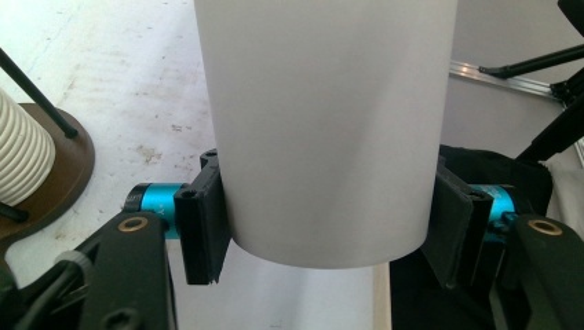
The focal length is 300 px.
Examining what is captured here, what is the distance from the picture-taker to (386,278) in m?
0.205

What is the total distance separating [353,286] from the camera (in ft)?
0.655

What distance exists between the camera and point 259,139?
61 millimetres

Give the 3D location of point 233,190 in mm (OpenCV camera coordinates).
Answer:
(-14, 6, 70)

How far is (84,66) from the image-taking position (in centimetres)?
26.4

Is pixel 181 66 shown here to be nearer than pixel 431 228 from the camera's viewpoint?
No

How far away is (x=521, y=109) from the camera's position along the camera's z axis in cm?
107.9

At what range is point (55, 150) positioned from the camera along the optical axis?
21.0 centimetres

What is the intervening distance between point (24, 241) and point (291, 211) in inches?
8.53

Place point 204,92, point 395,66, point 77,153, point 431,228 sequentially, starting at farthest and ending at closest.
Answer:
point 204,92 → point 77,153 → point 431,228 → point 395,66

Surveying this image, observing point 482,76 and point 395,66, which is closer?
point 395,66

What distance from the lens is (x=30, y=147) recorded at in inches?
7.35

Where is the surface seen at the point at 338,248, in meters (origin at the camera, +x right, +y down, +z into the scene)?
(0.010, 0.018, 0.064)

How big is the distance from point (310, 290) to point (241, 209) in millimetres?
147

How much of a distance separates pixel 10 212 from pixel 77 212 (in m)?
0.034

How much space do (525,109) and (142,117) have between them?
129.4 cm

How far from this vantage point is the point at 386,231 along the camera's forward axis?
0.065 metres

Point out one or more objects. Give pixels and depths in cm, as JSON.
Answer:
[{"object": "white paper cup", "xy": [324, 129], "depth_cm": 5.8}]
